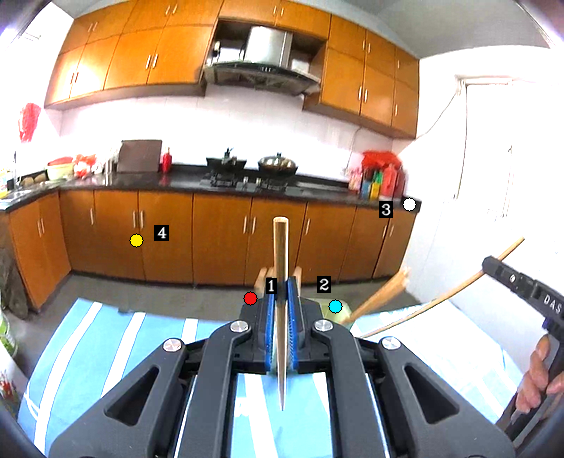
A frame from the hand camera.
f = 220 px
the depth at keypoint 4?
1.24 m
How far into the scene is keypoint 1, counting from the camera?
1.53 m
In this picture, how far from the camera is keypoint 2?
0.36 m
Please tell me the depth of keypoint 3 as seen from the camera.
1.88 m
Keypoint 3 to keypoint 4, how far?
2.36 m
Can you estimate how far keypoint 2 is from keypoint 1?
1.26 m
